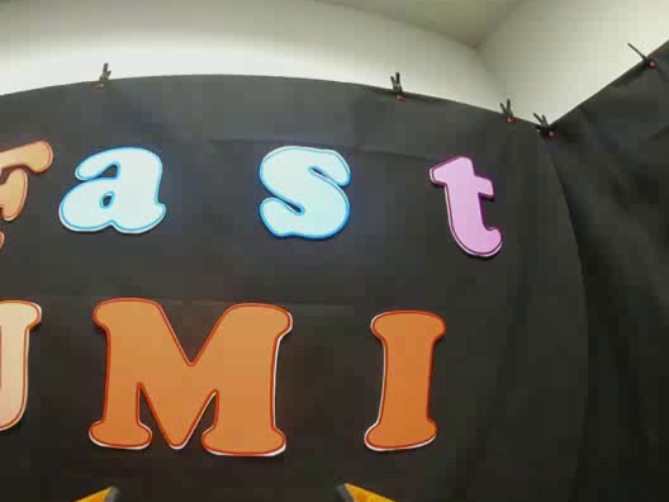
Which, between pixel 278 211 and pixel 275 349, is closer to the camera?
pixel 275 349

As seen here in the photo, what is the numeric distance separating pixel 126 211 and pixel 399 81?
0.874 m

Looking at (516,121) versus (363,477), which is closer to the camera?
(363,477)

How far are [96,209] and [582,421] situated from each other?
120.3cm

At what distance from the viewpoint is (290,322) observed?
27.86 inches

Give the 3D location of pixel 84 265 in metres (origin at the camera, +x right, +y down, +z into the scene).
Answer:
(-0.457, 0.016, 0.670)

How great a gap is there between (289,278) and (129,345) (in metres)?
0.315

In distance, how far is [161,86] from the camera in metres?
0.894

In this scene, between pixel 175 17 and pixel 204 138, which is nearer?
pixel 204 138

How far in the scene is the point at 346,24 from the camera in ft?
4.455

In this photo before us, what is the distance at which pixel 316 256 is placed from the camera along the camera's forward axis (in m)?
0.775

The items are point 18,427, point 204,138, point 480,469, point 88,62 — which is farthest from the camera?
point 88,62

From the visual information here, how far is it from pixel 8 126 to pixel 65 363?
0.732 meters

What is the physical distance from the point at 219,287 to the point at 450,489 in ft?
2.068

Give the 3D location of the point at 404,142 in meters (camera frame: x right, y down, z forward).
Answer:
(0.178, -0.300, 0.967)

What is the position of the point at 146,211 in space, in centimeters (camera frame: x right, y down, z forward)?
(-35.2, -9.8, 73.7)

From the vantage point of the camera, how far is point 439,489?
0.655 m

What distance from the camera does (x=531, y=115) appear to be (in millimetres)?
1331

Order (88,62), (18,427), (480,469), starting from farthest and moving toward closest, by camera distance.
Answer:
(88,62) → (480,469) → (18,427)

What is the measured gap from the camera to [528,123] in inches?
46.17

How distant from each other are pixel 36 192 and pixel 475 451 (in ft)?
3.604

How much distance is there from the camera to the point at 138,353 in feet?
2.052

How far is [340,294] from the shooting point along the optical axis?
0.755 m
